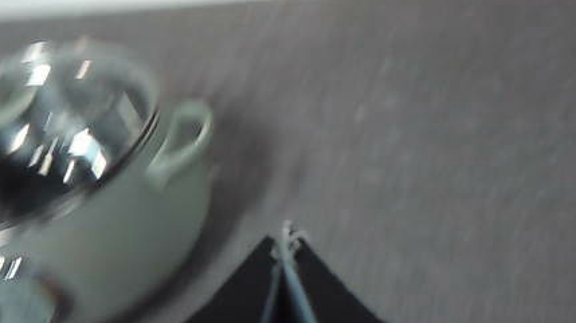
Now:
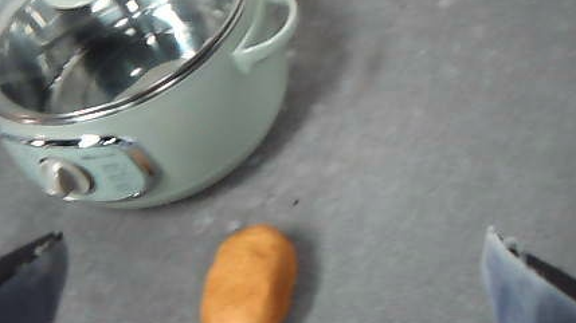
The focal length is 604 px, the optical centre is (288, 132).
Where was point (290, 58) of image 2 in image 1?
[213, 178]
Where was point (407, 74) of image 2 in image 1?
[330, 182]
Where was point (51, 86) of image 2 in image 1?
out of view
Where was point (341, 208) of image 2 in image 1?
hidden
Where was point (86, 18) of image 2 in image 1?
out of view
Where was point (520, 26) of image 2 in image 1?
[431, 128]
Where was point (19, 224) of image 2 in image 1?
out of view
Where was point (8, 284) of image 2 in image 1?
on the gripper
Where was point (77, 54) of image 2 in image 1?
out of view
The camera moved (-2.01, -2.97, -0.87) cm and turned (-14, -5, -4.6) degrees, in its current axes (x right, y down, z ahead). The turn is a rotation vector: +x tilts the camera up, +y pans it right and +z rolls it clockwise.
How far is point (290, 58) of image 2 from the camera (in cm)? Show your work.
Match in image 1: (213, 178)
Lens distortion: small
Without the rotation = (213, 178) rotated by (14, 5, 4.6) degrees = (268, 26)
Parallax in y = 26 − 58 = -32 px
Pixels from centre = 26 − 132 = -106 px
Depth = (focal length × move down − pixels from centre × move ahead) ÷ parallax = (604 × (-2.97) − (-106) × (-0.87)) ÷ (-32) = (-1793.88 − 92.22) ÷ (-32) = -1886.1 ÷ (-32) = 58.9 cm
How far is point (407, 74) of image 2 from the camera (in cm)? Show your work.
Match in image 1: (330, 182)
Lens distortion: small
Without the rotation = (330, 182) rotated by (14, 5, 4.6) degrees = (386, 39)
Parallax in y = 39 − 74 = -35 px
Pixels from centre = 39 − 132 = -93 px
Depth = (focal length × move down − pixels from centre × move ahead) ÷ parallax = (604 × (-2.97) − (-93) × (-0.87)) ÷ (-35) = (-1793.88 − 80.91) ÷ (-35) = -1874.79 ÷ (-35) = 53.6 cm
